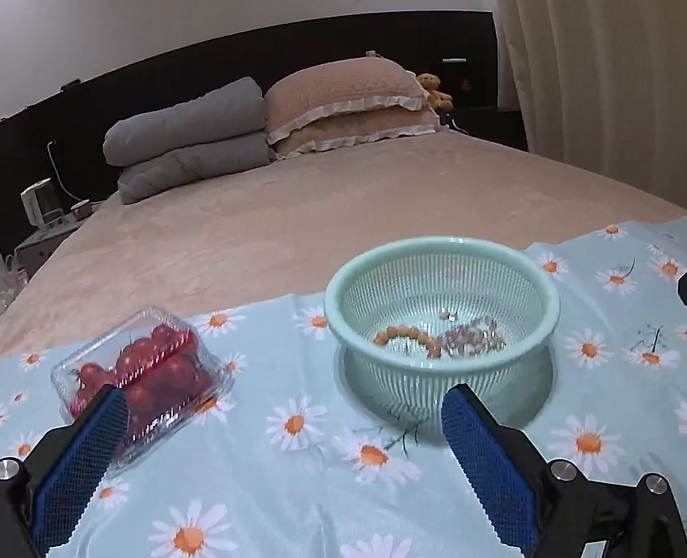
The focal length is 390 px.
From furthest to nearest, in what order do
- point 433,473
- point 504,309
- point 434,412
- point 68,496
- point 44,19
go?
point 44,19 > point 504,309 > point 434,412 > point 433,473 > point 68,496

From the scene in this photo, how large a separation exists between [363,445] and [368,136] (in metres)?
1.36

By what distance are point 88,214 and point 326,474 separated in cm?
165.8

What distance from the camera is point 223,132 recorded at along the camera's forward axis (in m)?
1.31

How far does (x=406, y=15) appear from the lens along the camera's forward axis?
1639 millimetres

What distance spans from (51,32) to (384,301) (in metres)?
2.12

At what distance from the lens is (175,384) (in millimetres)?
331

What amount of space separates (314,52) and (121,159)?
1.01 meters

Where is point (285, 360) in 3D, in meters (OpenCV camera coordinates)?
(-0.057, 0.082, 0.382)

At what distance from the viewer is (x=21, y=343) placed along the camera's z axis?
0.48 metres

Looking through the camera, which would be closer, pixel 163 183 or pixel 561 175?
pixel 561 175

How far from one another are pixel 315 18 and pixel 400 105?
69.4 centimetres

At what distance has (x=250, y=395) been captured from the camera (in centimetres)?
34.8

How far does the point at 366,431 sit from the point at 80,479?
0.825 feet

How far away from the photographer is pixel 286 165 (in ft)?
4.28

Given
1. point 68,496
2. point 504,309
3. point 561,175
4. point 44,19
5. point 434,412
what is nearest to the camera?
point 68,496

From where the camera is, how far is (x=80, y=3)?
1245mm

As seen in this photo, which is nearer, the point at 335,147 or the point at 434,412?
the point at 434,412

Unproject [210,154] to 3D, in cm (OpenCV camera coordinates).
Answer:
(-47.2, -45.6, 131.3)

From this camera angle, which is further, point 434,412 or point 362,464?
point 434,412

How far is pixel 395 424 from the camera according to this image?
0.30m

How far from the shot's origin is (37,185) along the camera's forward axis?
1292 millimetres

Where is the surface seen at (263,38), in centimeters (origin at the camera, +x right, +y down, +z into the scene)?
(-33.2, -112.0, 154.1)
